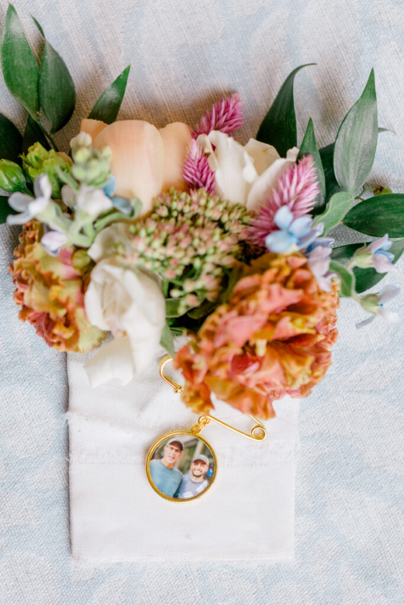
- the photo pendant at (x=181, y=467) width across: 2.4 centimeters
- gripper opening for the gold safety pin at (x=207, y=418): 0.7 centimeters
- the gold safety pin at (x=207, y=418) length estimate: 4.2 centimeters
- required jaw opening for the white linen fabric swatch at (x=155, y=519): 6.5 centimeters
